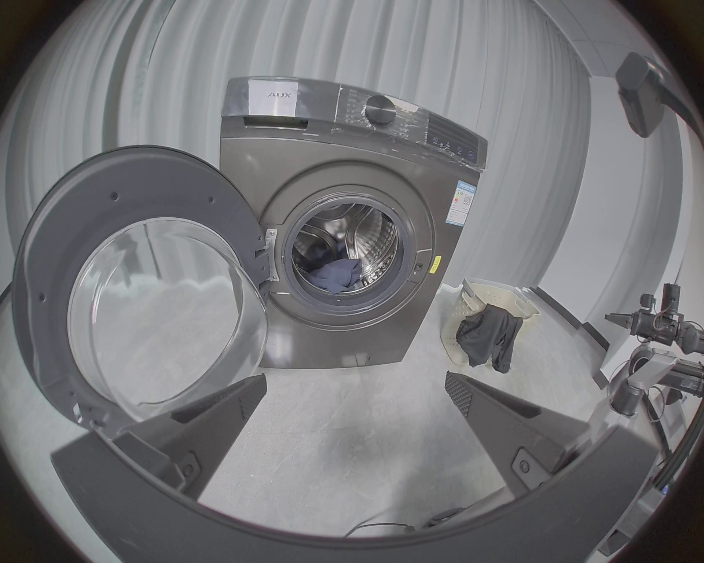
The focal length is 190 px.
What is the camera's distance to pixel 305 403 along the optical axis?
56.6 centimetres

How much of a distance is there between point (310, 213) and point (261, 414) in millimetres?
617

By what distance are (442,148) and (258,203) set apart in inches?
15.90

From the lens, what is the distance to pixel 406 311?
0.586 metres

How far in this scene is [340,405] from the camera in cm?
58.2

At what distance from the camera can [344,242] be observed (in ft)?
2.392

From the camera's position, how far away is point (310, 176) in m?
0.346

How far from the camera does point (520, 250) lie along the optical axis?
1360 mm

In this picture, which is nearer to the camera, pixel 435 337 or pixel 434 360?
pixel 434 360

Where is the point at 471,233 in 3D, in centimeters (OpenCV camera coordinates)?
(84.9, -33.6, 119.8)

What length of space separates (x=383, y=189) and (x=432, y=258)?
23.5 centimetres

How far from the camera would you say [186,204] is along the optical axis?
183 millimetres

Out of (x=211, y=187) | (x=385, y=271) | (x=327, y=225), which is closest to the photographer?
(x=211, y=187)

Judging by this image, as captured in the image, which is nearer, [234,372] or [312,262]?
[234,372]

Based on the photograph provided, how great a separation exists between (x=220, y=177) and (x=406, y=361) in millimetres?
875

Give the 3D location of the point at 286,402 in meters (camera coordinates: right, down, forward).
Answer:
(-0.218, 0.411, 0.553)

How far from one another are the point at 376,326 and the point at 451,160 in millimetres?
507

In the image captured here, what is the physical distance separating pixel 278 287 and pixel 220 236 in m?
0.235

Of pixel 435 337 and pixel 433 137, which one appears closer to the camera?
pixel 433 137

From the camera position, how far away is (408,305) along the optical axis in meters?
0.574

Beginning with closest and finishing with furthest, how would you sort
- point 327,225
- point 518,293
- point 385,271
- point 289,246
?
point 289,246, point 385,271, point 327,225, point 518,293

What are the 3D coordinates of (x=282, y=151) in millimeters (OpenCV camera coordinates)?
(-130, -240, 301)

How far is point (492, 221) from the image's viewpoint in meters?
1.195
